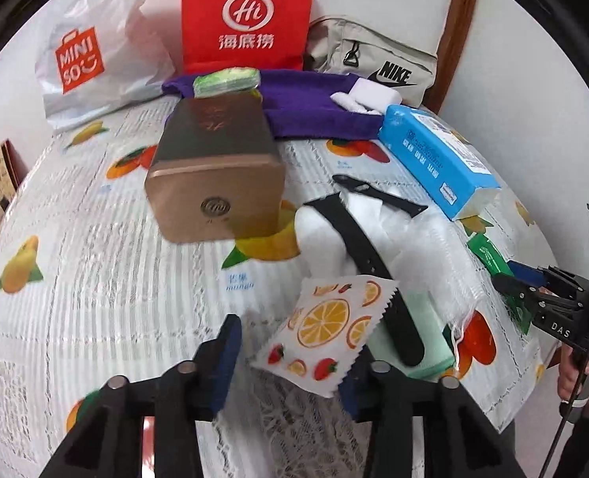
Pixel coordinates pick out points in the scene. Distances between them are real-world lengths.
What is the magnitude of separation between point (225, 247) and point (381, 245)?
0.105m

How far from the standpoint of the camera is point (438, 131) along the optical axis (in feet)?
0.780

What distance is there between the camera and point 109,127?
25.2 cm

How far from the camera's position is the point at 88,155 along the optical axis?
21.0 cm

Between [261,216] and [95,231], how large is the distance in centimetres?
14.1

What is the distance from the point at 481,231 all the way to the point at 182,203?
1.022 feet

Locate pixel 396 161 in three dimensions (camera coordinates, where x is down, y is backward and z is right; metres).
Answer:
(-0.100, -0.279, 0.129)

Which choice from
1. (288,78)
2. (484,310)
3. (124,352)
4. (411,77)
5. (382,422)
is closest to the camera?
(382,422)

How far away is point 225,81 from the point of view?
22.1 centimetres

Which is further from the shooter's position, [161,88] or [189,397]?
[161,88]

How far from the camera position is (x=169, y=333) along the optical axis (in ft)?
0.386

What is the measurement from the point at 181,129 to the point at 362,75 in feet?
1.459

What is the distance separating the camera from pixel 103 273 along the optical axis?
0.130 meters

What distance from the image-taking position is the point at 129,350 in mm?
105

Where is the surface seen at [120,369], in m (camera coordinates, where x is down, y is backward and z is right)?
(0.073, -0.097, -0.100)

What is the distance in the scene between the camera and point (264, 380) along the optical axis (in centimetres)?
11.3

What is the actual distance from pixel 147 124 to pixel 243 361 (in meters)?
0.317

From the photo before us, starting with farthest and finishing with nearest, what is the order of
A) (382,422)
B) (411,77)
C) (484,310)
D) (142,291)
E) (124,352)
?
(411,77)
(484,310)
(142,291)
(124,352)
(382,422)

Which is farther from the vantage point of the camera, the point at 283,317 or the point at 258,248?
the point at 258,248

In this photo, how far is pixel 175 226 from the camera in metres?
0.142

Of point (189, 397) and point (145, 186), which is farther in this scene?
point (145, 186)

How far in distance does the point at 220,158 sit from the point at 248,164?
0.016 meters

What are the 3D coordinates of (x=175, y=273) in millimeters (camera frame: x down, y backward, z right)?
(21, -142, -76)
